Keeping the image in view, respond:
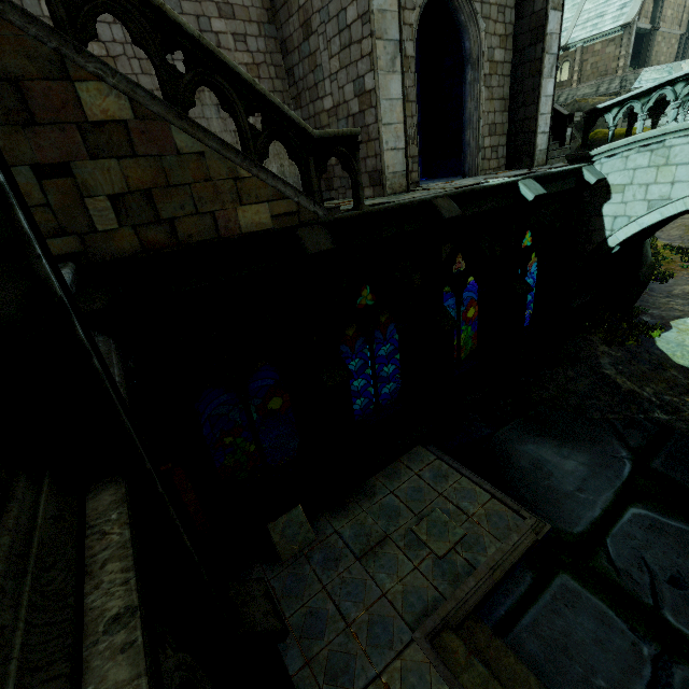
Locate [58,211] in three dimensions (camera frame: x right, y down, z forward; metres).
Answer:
(-3.33, -1.55, 4.02)

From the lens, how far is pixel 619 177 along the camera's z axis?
10.1 meters

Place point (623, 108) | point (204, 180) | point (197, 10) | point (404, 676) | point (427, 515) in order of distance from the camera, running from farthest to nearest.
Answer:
1. point (623, 108)
2. point (197, 10)
3. point (427, 515)
4. point (404, 676)
5. point (204, 180)

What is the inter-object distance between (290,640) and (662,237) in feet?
108

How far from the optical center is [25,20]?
352cm

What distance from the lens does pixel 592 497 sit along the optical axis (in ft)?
25.2

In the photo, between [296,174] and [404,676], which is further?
[296,174]

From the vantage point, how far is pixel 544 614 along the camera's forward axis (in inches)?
232

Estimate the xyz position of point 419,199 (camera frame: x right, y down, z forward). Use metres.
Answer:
(1.51, -2.92, 6.96)

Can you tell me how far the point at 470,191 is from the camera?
304 inches

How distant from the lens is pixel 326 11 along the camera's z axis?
8.11m

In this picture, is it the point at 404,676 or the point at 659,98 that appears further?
the point at 659,98

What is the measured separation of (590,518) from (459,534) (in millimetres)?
2887

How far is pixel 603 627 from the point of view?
221 inches

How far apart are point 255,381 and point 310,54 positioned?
14.3 meters

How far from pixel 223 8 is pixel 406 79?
17.0ft

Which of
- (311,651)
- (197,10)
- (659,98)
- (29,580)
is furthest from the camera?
(659,98)

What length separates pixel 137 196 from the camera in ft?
14.4

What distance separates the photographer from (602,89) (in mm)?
35812

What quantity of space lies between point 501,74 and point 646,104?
4224mm

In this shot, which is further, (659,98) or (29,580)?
(659,98)

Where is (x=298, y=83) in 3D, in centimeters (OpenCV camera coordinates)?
(-132, -752, 993)

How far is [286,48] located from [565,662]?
14949 mm
